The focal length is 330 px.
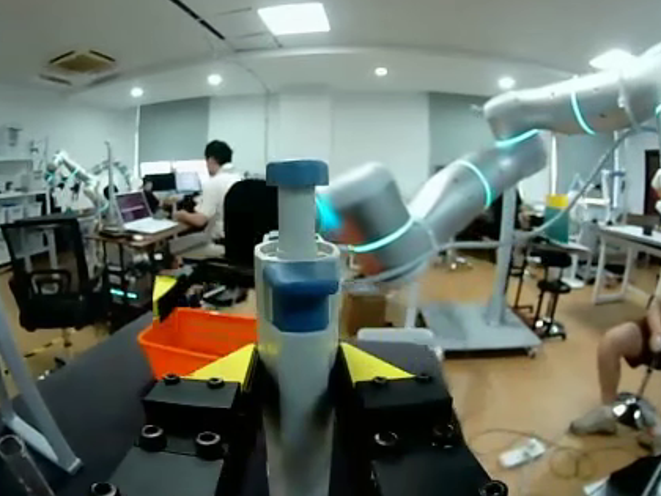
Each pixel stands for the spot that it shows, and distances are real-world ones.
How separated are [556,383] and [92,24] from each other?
4.62 metres

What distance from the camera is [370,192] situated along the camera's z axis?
437 mm

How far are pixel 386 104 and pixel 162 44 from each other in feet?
11.40

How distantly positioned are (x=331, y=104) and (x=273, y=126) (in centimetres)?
104.8

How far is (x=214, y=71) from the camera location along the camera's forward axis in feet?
12.49

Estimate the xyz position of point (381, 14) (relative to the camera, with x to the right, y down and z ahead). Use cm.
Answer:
(54.0, -214.8, 254.8)

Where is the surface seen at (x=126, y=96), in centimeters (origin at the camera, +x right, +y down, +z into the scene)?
(-339.2, -251.9, 443.3)

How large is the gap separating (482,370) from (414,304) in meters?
0.63

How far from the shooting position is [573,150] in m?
4.63

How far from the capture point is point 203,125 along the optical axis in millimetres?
5299

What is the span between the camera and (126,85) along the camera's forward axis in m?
3.77

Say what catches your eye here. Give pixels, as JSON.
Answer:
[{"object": "pipette", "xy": [298, 350]}]

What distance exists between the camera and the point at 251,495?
30.1 centimetres

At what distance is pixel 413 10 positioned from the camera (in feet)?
7.89

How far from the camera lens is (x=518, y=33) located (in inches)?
98.03

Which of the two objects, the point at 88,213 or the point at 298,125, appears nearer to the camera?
the point at 88,213

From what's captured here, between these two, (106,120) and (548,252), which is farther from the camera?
(106,120)

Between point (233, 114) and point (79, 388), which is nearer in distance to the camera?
point (79, 388)
